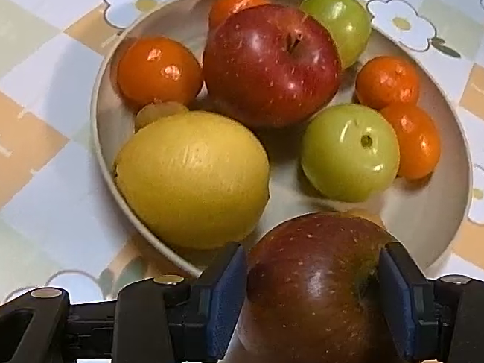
<question>In the camera image, the dark red apple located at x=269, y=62 is present on which side of the lemon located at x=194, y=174: right or left?</question>
<answer>right</answer>
<question>To crop the dark red apple out of the photo while keeping the lemon, which edge should you trim from: bottom or top?</question>
<answer>top</answer>
<question>Suppose the photo is turned upside down. Does the dark red apple end up nearer the bottom than the lemon?</question>
<answer>yes</answer>
<question>If a line-scan sensor read this frame column by column starting from the left edge, which would it capture first, the dark red apple or the lemon?</question>
<answer>the lemon</answer>
<question>If this photo were mirrored left to right, would the part of the plate located at x=422, y=214 end up on the right half?</question>
<answer>no</answer>
